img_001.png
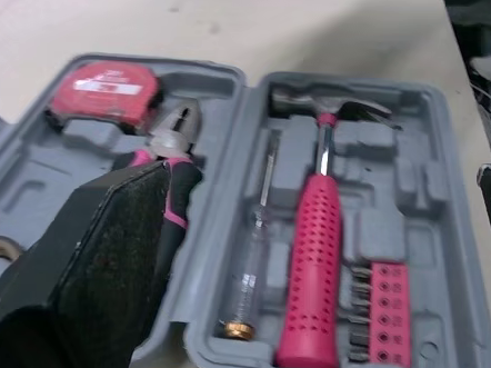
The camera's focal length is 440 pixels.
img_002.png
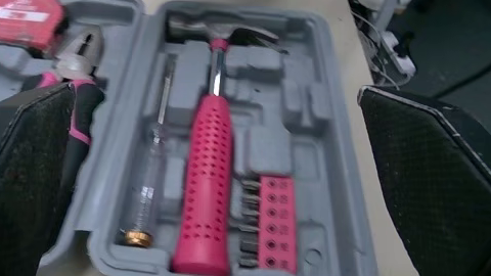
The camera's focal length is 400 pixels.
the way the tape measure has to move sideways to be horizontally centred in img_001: right.
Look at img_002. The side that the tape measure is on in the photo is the left.
